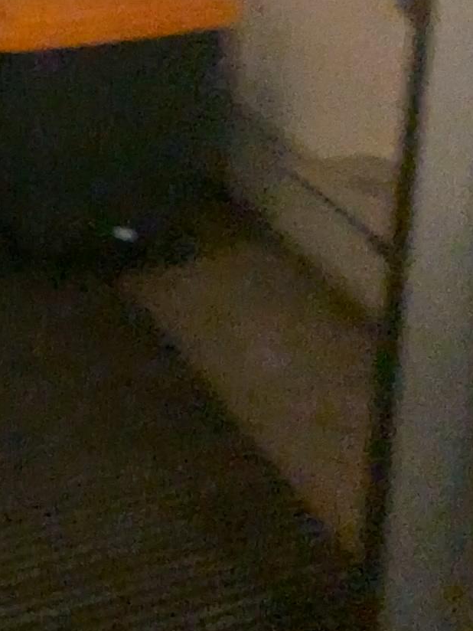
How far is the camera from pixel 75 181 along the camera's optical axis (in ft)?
9.63

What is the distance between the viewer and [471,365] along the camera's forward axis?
1.51 m

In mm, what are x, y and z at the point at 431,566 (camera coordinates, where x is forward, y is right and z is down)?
(1597, 243, 315)

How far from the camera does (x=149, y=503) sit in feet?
7.35

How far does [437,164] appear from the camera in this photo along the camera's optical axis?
134cm

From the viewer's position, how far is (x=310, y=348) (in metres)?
2.75

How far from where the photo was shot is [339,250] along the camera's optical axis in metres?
2.82

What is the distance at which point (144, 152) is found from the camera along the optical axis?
9.87 feet

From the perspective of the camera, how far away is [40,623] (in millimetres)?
1954

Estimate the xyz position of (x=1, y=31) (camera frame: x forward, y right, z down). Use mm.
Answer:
(2600, -507, -611)

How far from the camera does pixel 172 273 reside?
305 centimetres
